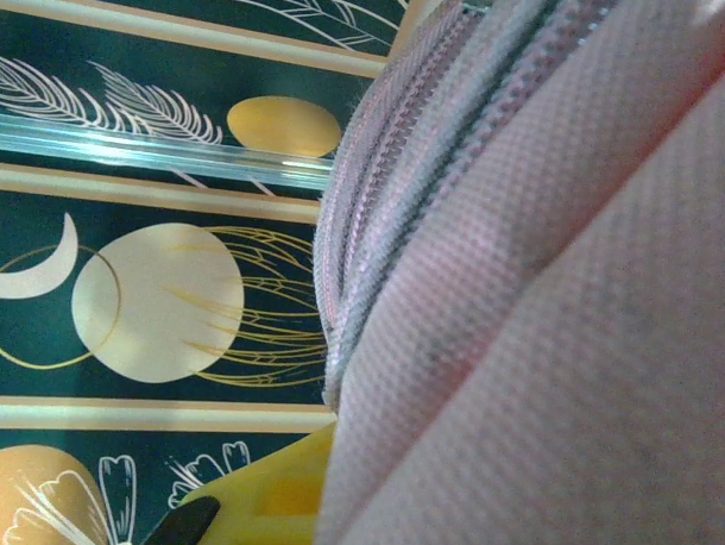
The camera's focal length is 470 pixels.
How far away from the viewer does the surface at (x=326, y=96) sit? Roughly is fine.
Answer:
68 cm
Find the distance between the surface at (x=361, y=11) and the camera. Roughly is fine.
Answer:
54 cm
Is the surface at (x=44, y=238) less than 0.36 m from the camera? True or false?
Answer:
False
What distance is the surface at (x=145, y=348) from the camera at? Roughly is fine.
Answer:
71 cm
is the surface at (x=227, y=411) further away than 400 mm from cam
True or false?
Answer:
True
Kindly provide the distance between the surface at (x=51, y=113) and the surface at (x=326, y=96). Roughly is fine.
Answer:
42 cm
